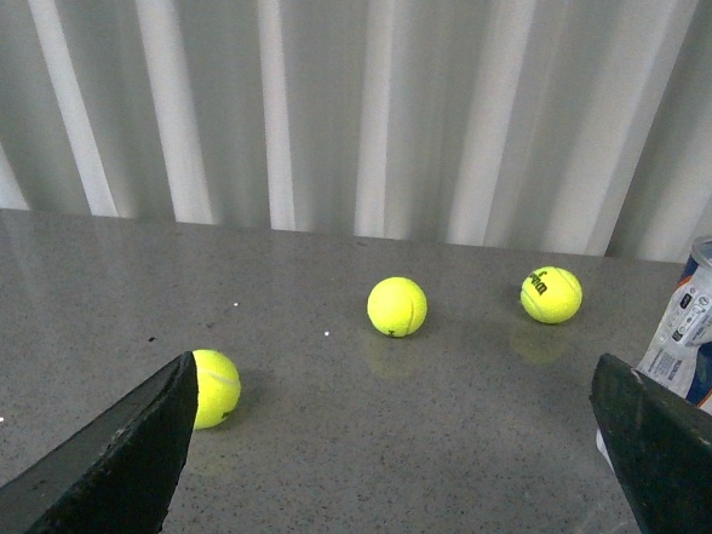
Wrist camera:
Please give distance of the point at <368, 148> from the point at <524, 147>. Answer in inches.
8.7 in
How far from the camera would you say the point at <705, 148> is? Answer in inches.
25.9 in
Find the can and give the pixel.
<699, 339>
